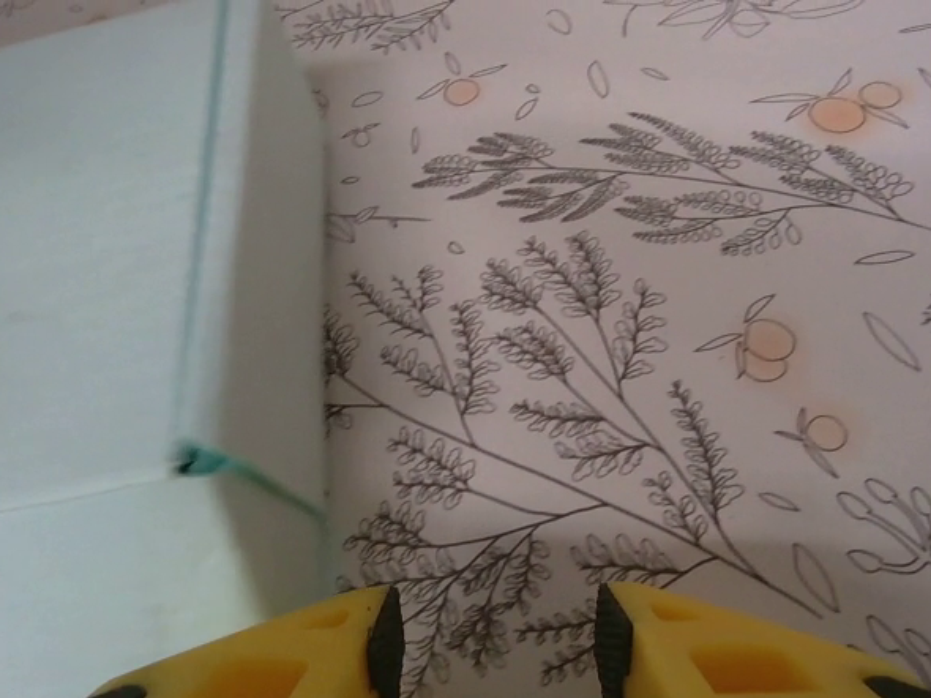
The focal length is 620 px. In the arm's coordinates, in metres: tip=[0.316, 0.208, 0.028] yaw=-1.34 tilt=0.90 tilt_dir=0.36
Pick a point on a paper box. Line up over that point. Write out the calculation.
Paper box: at (152, 146)
Going straight down, the gripper lands at: (513, 621)
Error right in the image ≈ -0.055 m
Error up in the image ≈ 0.076 m
Image right, in the arm's axes = (cos(yaw), sin(yaw)) = (cos(-1.34), sin(-1.34)) = (0.229, -0.973)
Image up, in the arm's axes = (-sin(yaw), cos(yaw)) = (0.973, 0.229)
Move = error right × image right + error up × image up = -0.055 × (0.229, -0.973) + 0.076 × (0.973, 0.229) = (0.061, 0.071) m
Goal = tip + move = (0.316, 0.208) + (0.061, 0.071) = (0.377, 0.279) m
Length of the move = √(0.061² + 0.071²) = 0.094 m
Lined up before the move (within 0.02 m)? 0.094 ≥ 0.02, so no
